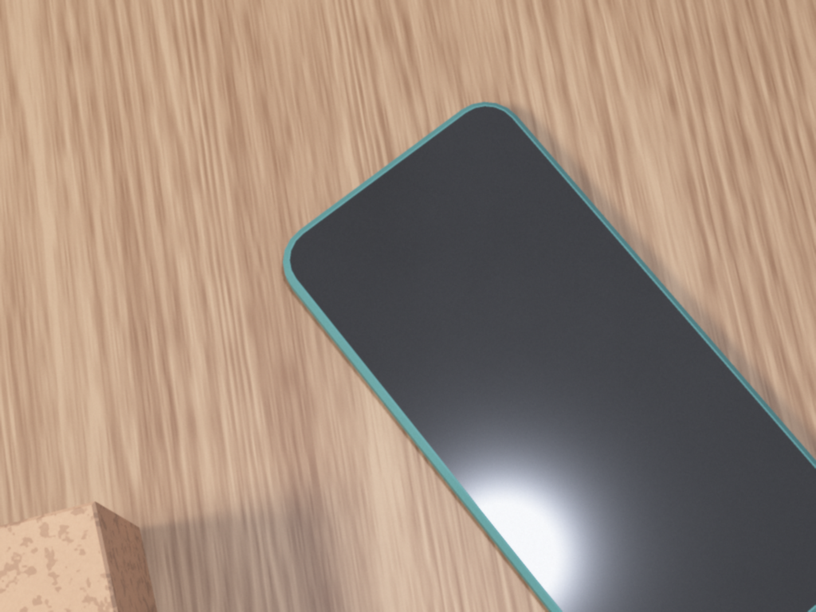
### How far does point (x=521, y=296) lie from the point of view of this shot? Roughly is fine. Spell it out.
Thirty-nine centimetres

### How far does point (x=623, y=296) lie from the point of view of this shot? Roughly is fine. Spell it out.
Thirty-nine centimetres

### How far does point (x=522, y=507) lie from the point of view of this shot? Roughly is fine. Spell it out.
Thirty-seven centimetres

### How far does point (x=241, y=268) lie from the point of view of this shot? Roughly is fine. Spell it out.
Forty centimetres

